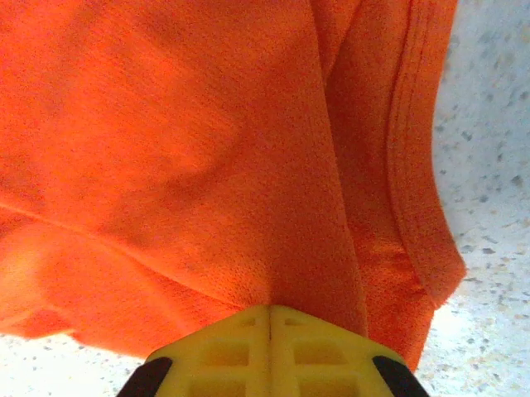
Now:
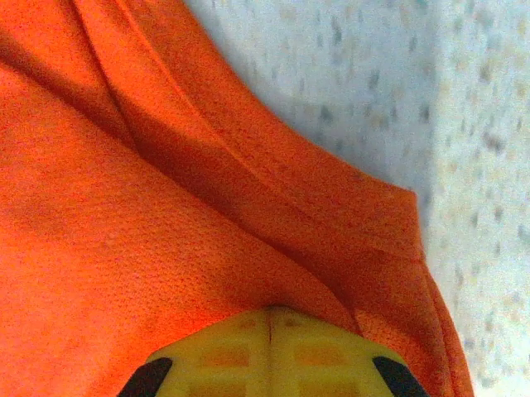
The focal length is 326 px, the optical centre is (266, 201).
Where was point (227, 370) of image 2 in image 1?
on the gripper
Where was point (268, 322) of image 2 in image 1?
on the gripper
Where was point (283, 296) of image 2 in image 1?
moved
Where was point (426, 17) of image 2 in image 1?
out of view
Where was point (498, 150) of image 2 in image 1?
out of view
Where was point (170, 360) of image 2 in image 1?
on the gripper
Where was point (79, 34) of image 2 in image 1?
out of view
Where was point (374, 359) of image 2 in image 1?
on the gripper
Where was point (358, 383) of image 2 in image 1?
on the gripper
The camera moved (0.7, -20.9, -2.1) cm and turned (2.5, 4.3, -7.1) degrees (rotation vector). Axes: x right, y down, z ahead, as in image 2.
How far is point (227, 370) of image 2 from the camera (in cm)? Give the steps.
Same point in image 1: it moves with the camera, so can't triangulate
Depth ~ 5.9 cm
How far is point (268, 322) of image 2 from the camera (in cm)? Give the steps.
Same point in image 1: it moves with the camera, so can't triangulate
Depth ~ 7.8 cm
